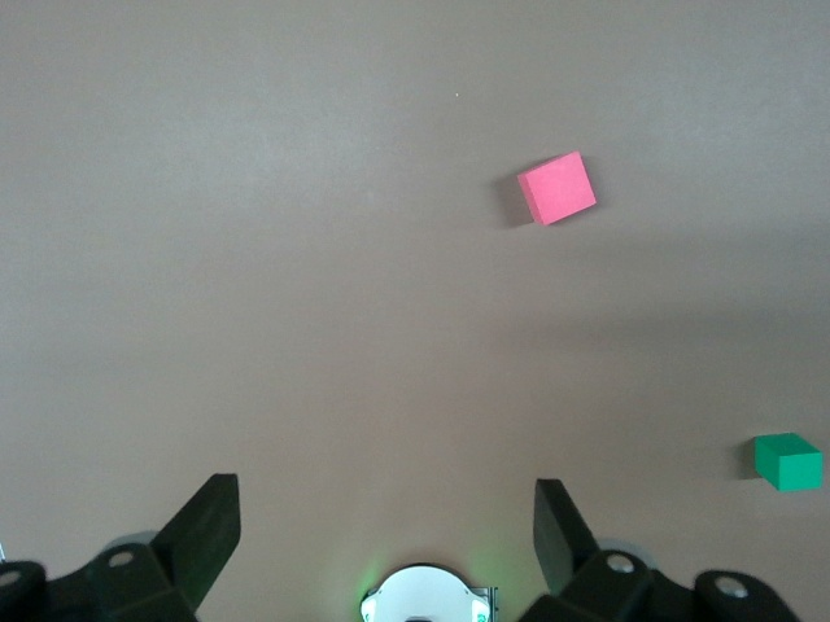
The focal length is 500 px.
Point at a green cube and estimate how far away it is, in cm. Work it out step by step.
Pixel: (790, 460)
Edges: (786, 433), (786, 491)
Span in the image = 491 - 433 = 58 px
Physical span ≈ 7.4 cm
Depth = focal length · physical span / span in the image = 500 · 7.4 / 58 = 63.8 cm
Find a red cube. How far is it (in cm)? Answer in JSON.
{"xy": [557, 189], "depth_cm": 53.1}
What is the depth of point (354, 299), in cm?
63.6
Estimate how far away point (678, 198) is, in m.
0.582
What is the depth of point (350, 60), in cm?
56.5
